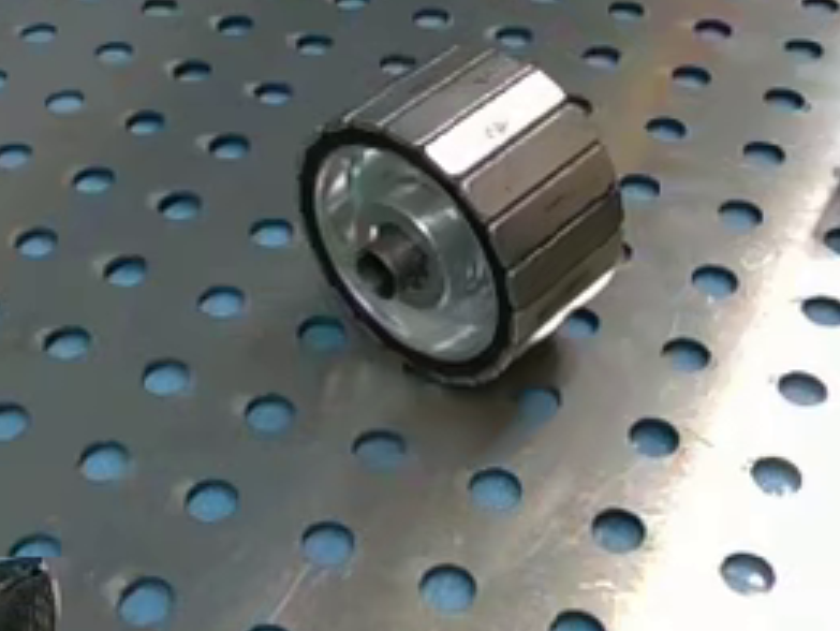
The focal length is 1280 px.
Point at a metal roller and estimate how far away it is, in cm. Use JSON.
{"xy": [461, 207], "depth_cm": 15.8}
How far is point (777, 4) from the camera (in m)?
0.251
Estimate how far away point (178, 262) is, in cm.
20.0
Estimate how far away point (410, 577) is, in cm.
16.0
